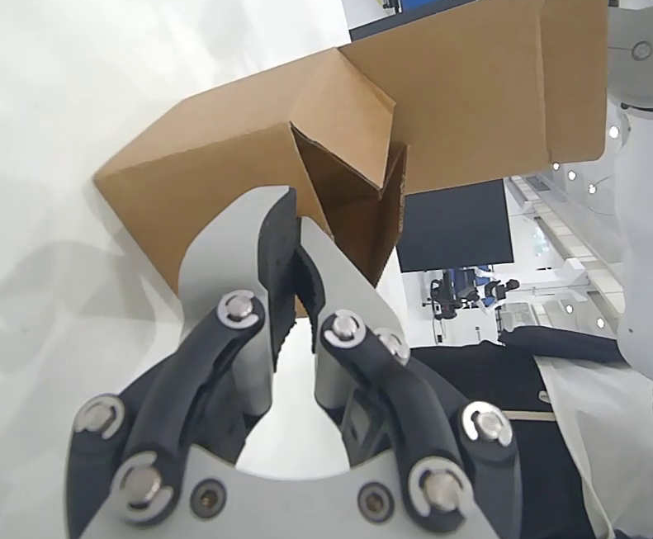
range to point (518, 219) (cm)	699.9
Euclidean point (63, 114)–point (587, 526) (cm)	86.3
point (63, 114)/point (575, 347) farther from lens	point (575, 347)
